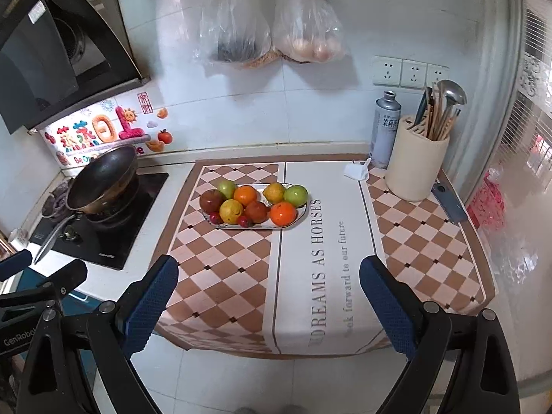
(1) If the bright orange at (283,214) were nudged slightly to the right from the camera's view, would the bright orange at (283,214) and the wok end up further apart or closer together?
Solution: further apart
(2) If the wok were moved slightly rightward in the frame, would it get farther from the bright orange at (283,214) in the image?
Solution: no
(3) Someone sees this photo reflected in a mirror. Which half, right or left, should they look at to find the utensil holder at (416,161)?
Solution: left
